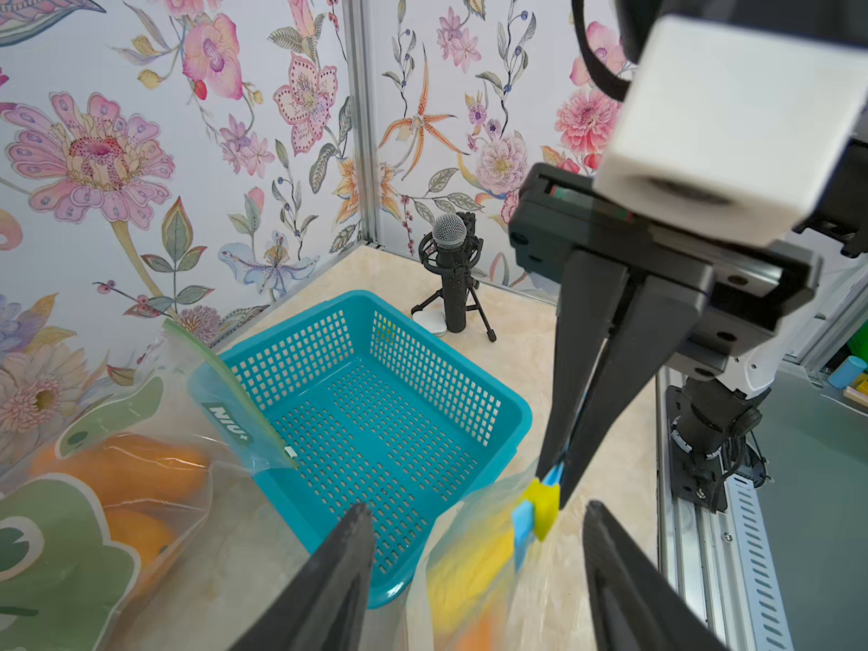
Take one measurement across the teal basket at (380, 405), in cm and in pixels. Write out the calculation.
Actual span ≈ 26.4 cm
Edge pixels: (280, 511), (428, 334)
Span in pixels = √((428 - 280)² + (511 - 334)²) = 231 px
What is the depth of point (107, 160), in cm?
42.8
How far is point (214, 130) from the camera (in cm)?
53.4
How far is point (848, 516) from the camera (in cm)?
51.0
